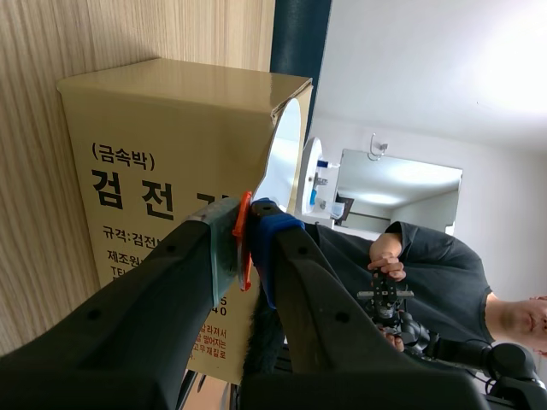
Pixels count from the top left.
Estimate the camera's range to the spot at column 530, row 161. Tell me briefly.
Somewhere near 249.4 centimeters.
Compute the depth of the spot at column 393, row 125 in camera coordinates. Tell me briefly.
It's roughly 263.1 centimeters from the lens.
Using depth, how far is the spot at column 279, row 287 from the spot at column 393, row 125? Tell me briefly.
Roughly 276.7 centimeters in a straight line.
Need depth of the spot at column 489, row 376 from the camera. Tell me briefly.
It's 84.7 centimeters away.
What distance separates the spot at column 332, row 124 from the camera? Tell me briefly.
281.9 centimeters from the camera.
